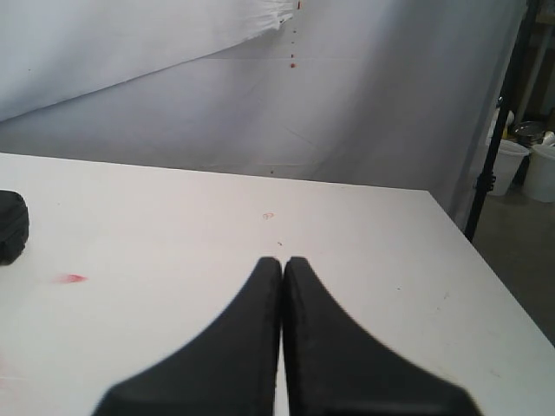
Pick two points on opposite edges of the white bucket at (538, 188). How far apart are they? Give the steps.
Physical span ≈ 33.5 cm
Edge pixels: (538, 145), (538, 200)
Span in the image = 200 − 145 = 55 px
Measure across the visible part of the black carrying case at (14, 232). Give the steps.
Physical span ≈ 7.0 cm
Edge pixels: (14, 192), (14, 260)
Span in the image = 260 − 192 = 68 px
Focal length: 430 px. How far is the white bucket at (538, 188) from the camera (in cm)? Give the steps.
Depth = focal length × physical span ÷ span in the image = 430 × 33.5 ÷ 55 = 261.9 cm
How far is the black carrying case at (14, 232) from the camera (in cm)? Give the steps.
Depth = focal length × physical span ÷ span in the image = 430 × 7.0 ÷ 68 = 44.3 cm
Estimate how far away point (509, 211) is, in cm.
238.6
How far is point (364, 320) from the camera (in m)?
0.424
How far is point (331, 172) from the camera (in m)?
1.020
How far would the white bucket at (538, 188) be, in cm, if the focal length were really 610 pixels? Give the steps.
Depth = focal length × physical span ÷ span in the image = 610 × 33.5 ÷ 55 = 371.5 cm
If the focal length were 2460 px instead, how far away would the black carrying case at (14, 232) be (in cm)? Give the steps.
Depth = focal length × physical span ÷ span in the image = 2460 × 7.0 ÷ 68 = 253.2 cm
